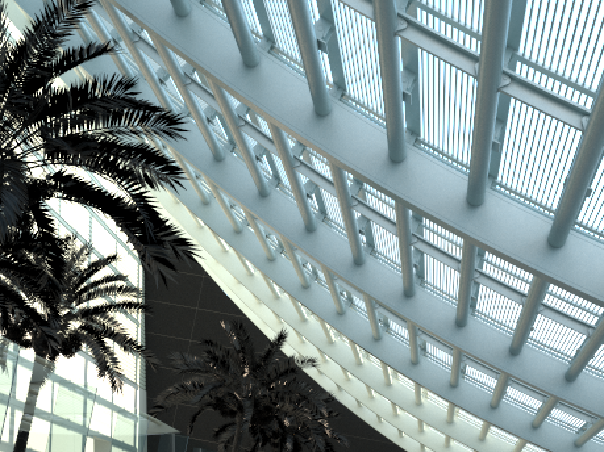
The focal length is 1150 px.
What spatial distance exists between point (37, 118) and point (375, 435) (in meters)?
30.8

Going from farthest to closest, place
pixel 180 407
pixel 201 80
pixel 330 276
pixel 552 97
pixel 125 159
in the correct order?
pixel 180 407, pixel 330 276, pixel 201 80, pixel 125 159, pixel 552 97

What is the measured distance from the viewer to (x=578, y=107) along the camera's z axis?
9.38m

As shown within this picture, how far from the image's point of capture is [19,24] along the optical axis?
27357 millimetres

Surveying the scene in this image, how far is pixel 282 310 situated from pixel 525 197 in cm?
1905

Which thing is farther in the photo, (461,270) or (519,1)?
(461,270)

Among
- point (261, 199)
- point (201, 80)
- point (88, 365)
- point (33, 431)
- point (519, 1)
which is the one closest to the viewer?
point (519, 1)

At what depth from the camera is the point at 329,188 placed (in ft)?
52.3

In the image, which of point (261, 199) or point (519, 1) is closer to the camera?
point (519, 1)

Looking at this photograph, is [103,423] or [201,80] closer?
[103,423]

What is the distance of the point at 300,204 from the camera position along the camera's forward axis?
690 inches

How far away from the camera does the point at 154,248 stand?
517 inches

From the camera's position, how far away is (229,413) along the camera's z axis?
31.1m

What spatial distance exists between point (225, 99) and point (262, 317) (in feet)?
73.3

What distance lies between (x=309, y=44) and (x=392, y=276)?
25.5 feet

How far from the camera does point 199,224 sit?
31.7 metres

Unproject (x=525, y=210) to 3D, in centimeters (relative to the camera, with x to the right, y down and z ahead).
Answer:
(234, -15, 1228)

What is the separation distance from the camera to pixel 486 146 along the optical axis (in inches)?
422

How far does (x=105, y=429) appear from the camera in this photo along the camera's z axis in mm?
15762

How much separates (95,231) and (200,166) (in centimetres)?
2033

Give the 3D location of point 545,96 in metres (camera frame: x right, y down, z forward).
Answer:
(1.94, -1.00, 9.51)

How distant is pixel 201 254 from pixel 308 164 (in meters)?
22.5

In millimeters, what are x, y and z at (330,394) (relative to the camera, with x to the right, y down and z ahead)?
(1070, 6271, 43001)
